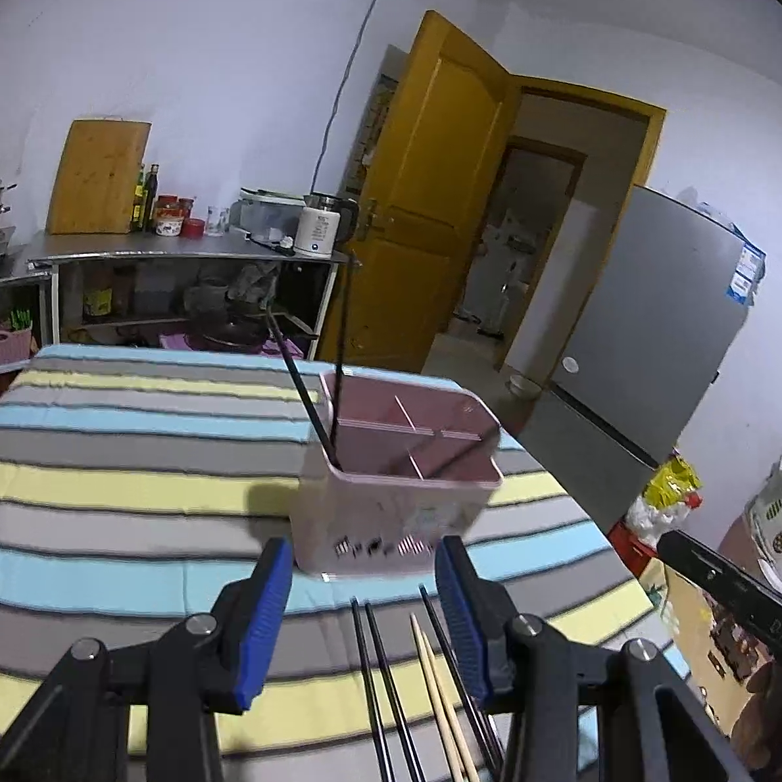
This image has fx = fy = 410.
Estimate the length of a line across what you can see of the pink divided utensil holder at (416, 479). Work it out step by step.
True span ≈ 16.5 cm
Edge pixels: (384, 574), (413, 383)
Span in pixels = √((413 − 384)² + (574 − 383)²) = 193 px
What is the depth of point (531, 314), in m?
2.909
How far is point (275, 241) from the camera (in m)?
1.394
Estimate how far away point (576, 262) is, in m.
2.488
